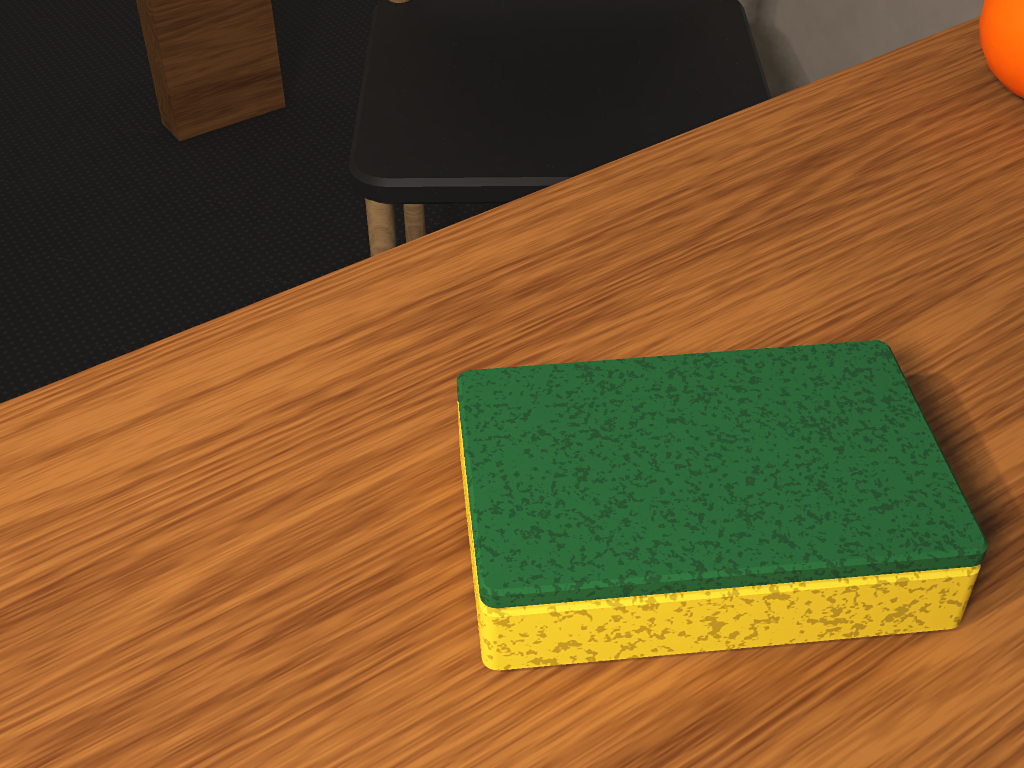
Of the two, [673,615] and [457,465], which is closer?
[673,615]

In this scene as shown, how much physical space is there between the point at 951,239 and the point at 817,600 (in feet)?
0.577

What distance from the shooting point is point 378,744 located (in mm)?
277

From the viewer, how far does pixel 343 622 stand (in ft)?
0.988

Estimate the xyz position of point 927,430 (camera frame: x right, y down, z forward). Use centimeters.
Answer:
(9.8, 1.1, 30.6)

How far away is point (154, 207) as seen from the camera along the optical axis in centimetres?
203.3

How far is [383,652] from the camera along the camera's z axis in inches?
11.60

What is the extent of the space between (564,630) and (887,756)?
7.3 centimetres

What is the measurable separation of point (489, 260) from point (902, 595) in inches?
6.88

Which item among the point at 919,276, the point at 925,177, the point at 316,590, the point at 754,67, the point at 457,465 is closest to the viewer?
the point at 316,590

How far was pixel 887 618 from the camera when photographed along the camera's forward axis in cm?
29.1

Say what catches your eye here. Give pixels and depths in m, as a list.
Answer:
- sponge (707, 505): 0.288 m

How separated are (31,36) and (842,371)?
2456 millimetres

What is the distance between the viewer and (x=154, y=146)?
85.34 inches

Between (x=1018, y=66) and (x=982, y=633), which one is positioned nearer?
(x=982, y=633)

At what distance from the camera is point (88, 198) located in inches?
80.82

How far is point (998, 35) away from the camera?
17.87 inches

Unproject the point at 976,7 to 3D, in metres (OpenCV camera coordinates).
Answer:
(0.566, -0.459, 1.572)
